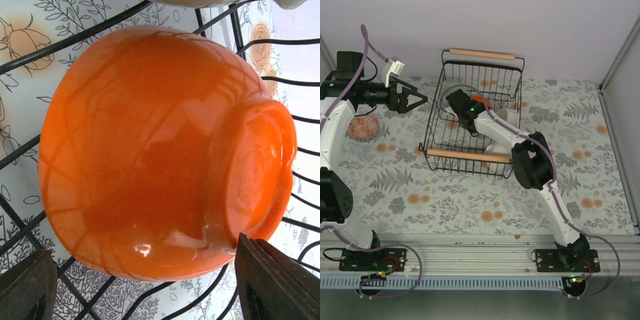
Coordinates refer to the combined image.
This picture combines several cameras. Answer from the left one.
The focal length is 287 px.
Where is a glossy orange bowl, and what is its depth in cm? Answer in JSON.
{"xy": [155, 153], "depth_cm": 8.6}
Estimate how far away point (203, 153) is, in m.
0.087
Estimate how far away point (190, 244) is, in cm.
9.4
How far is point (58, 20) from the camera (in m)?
0.124
